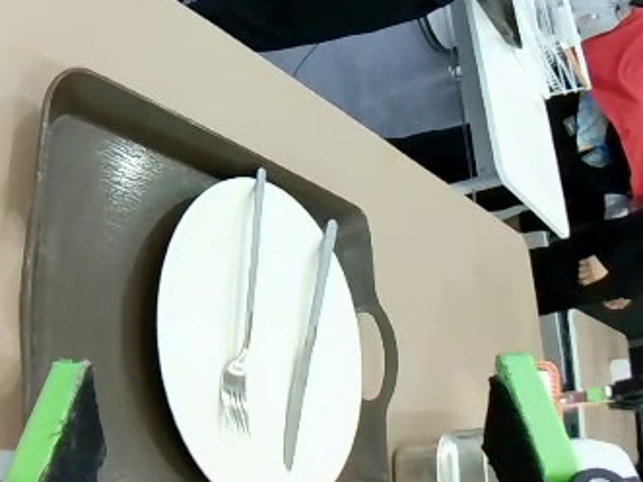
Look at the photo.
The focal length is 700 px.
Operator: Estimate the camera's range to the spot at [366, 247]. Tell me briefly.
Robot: 68.5cm, roughly.
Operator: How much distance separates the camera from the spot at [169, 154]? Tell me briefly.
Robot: 49.7cm, roughly.
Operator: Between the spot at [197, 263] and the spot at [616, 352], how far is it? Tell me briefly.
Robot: Roughly 247.2cm.
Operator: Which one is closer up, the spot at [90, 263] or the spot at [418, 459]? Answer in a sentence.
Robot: The spot at [90, 263] is the nearer one.
